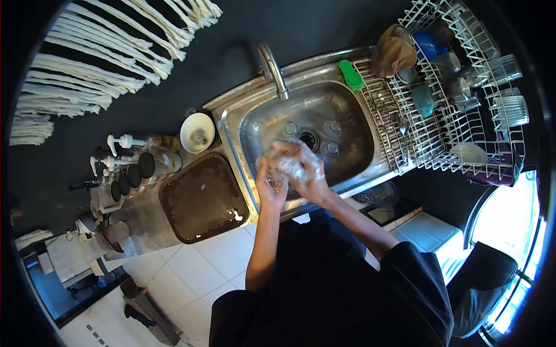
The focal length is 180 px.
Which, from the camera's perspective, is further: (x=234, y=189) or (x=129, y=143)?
(x=234, y=189)

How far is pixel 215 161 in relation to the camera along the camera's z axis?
0.655 m

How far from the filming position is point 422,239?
652 millimetres

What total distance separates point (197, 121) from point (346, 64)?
593mm

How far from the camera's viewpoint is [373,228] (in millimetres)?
337

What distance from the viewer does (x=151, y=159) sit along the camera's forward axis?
19.35 inches

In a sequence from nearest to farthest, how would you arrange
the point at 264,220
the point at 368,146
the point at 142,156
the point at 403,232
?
the point at 264,220 < the point at 142,156 < the point at 368,146 < the point at 403,232

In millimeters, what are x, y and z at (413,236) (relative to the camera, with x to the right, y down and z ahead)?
(730, 328, 719)

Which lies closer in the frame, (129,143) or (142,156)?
(129,143)

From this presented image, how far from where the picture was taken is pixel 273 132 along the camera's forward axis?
725 millimetres

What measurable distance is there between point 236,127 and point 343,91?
1.451 feet

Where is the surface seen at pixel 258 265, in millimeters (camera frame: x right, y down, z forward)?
(-50, 208, 374)

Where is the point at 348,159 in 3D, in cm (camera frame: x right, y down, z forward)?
(29.1, -7.1, 70.9)

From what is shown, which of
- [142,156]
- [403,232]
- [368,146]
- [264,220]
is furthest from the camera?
[403,232]

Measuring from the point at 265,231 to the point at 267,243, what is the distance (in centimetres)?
3.0

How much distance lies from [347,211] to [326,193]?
0.203ft

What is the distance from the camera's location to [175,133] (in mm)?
627

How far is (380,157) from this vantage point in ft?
1.876

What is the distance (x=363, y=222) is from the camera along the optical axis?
34.0 centimetres

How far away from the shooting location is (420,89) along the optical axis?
1.484ft

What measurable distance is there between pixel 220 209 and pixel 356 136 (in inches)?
24.54

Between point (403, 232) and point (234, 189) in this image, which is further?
point (403, 232)

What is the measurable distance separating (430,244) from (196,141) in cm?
115.0
